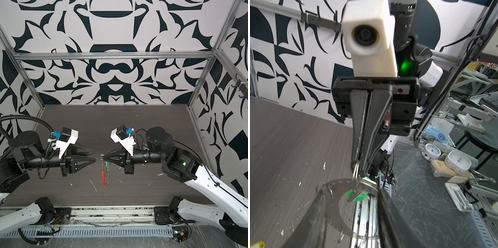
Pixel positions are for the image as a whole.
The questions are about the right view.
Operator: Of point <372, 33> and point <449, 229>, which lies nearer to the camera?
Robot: point <372, 33>
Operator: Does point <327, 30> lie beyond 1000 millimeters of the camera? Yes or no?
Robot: no
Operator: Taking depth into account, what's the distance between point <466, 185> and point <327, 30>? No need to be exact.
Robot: 926 millimeters
